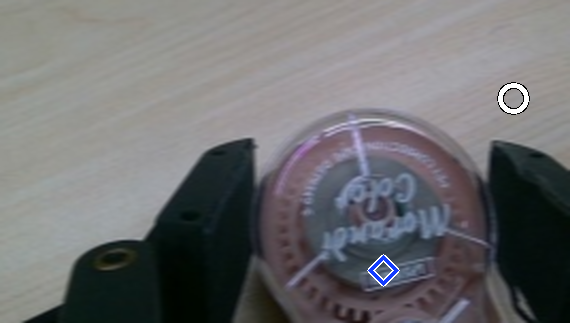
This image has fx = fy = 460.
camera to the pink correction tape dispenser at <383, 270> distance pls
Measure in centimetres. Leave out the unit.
7.9
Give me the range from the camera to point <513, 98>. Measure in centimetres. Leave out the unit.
13.0
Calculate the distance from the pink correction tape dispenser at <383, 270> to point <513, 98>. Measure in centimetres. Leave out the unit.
8.0
